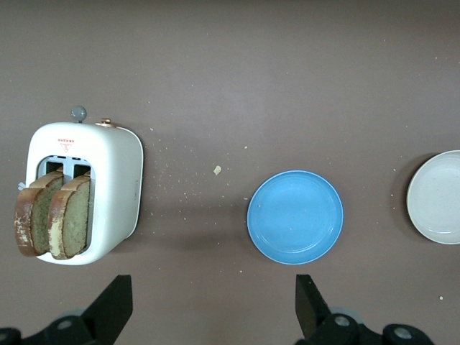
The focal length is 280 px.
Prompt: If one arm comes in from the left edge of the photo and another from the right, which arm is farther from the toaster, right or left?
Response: right

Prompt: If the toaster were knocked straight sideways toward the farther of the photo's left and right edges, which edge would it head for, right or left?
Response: right

